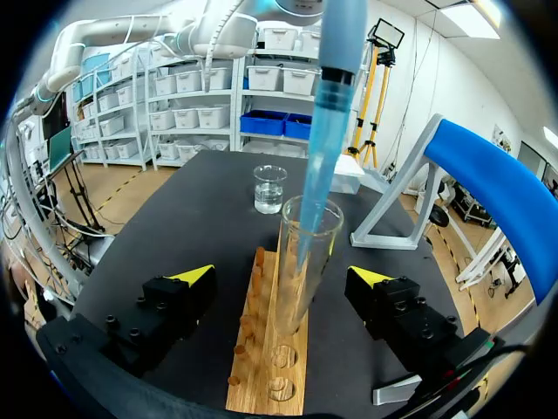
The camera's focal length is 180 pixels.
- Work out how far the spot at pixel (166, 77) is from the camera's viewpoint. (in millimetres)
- 1349 mm.
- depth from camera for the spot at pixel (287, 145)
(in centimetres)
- 205.6 cm.
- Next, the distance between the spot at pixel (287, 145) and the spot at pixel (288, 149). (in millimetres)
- 97 mm.
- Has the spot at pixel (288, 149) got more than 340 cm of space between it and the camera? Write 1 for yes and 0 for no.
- 0
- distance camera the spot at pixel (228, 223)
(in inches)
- 13.6 in.
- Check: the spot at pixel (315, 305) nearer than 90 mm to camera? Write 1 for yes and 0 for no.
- 0
